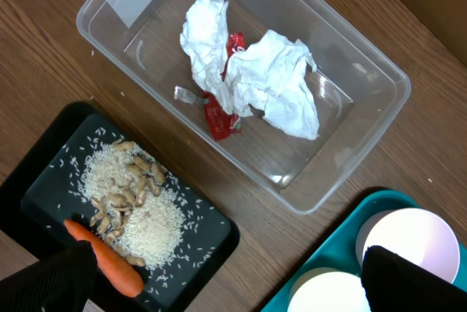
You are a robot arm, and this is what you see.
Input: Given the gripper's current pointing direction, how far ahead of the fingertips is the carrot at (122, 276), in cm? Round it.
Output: 18
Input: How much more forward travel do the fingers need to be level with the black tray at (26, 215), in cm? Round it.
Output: 23
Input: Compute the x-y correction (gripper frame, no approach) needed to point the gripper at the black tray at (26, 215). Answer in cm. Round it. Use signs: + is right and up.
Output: [-27, -16]
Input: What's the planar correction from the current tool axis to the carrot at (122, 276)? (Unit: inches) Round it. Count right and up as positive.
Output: [-5, -9]
